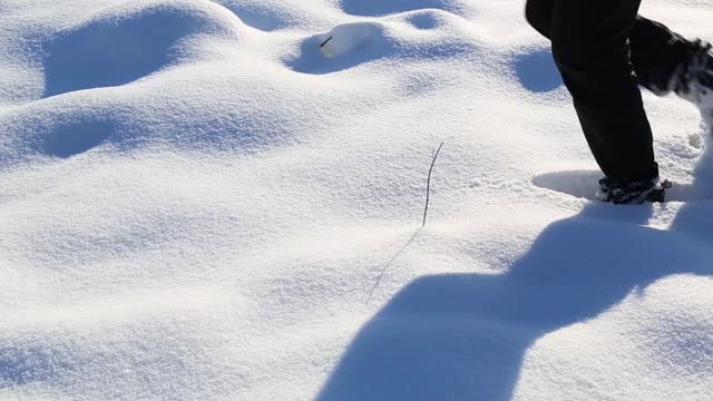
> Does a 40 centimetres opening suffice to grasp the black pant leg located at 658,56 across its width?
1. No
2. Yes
2. Yes
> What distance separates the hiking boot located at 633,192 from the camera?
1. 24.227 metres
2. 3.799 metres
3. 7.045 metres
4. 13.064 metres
2. 3.799 metres
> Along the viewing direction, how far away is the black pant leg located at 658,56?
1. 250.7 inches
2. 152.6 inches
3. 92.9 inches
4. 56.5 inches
2. 152.6 inches
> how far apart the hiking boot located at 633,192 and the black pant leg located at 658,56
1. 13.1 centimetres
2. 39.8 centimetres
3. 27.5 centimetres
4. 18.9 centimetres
2. 39.8 centimetres
